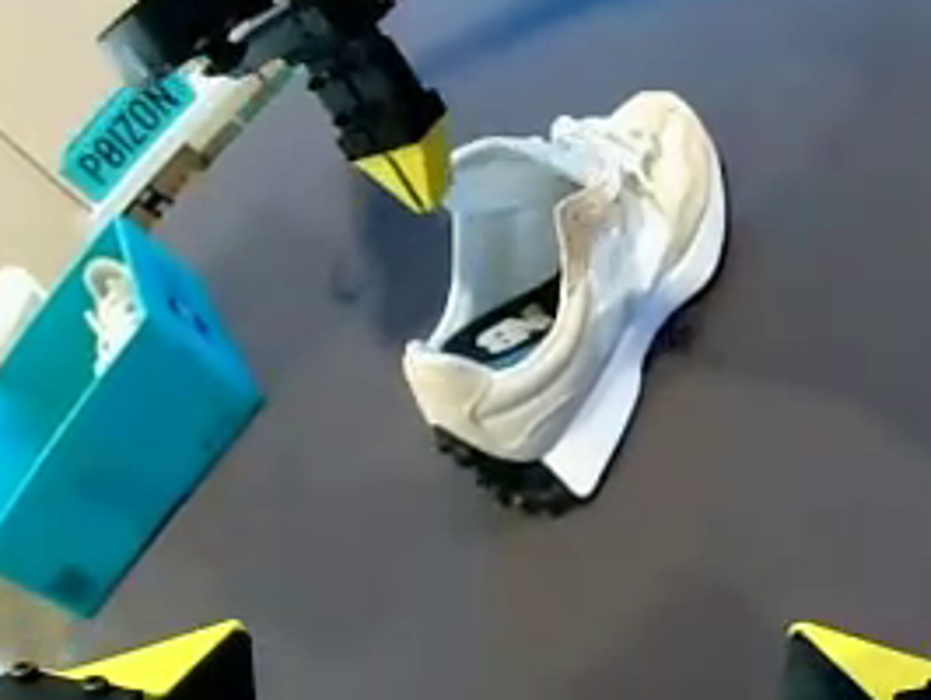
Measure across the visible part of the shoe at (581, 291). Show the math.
Actual size ≈ 13.7 cm
Endpoints: (452, 221), (661, 335)
Size in the image = √((661 − 452)² + (335 − 221)²) = 238 px
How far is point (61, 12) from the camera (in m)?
1.864
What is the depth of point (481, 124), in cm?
70.7
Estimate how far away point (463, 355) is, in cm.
39.4
